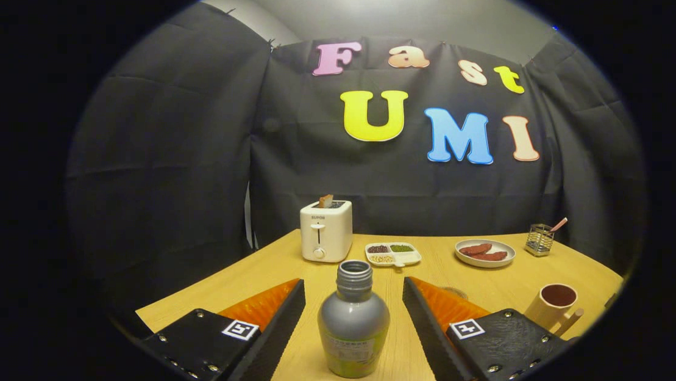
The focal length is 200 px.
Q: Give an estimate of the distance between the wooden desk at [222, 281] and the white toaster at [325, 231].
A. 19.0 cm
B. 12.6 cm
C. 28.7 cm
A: C. 28.7 cm
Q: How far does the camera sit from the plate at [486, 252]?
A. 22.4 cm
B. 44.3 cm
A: B. 44.3 cm
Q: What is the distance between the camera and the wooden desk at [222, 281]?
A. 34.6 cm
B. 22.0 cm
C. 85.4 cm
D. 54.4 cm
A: A. 34.6 cm
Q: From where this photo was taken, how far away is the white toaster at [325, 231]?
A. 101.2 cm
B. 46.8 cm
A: B. 46.8 cm
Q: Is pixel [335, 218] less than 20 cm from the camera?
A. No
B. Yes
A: A. No
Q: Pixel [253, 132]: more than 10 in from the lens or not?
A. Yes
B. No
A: A. Yes
